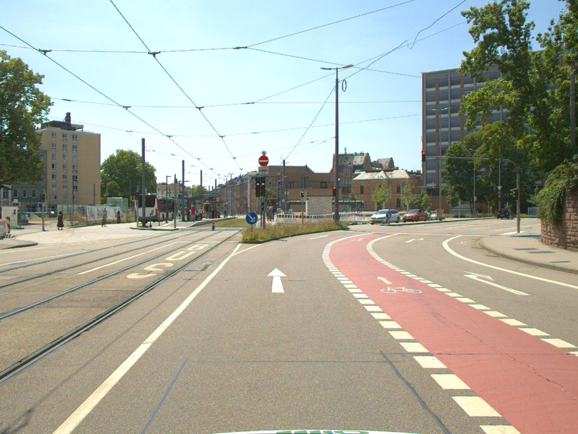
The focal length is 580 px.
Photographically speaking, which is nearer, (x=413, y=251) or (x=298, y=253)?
(x=298, y=253)

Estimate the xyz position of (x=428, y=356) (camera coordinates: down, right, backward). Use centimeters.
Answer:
(146, 152, -639)

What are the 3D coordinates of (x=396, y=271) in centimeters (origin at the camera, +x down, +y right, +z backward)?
(142, 293, -1593)

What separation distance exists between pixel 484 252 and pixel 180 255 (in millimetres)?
12591

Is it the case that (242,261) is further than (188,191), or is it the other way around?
(188,191)

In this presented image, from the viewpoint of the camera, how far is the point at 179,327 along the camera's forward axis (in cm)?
807

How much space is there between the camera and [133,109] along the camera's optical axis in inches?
964

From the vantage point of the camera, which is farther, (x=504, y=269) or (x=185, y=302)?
(x=504, y=269)

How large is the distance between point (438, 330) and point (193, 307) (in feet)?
13.3

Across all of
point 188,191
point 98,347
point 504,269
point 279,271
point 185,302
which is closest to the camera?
point 98,347

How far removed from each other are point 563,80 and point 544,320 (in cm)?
3514

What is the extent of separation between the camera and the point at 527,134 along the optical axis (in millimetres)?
41009

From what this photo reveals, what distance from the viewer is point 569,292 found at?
11979 mm

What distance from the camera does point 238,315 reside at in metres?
8.97

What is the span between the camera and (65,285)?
41.4 ft

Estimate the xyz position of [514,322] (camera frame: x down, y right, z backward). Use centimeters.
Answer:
(147, 332, -860)

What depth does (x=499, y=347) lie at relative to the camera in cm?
693

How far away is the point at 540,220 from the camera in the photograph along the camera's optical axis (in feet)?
88.6

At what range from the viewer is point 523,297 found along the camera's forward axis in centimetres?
1117

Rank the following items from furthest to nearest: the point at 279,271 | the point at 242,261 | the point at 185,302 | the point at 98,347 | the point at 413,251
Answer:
the point at 413,251 > the point at 242,261 > the point at 279,271 > the point at 185,302 > the point at 98,347

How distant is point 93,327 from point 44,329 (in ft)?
2.03

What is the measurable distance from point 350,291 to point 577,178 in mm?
14639

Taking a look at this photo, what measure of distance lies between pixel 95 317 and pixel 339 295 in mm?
4504
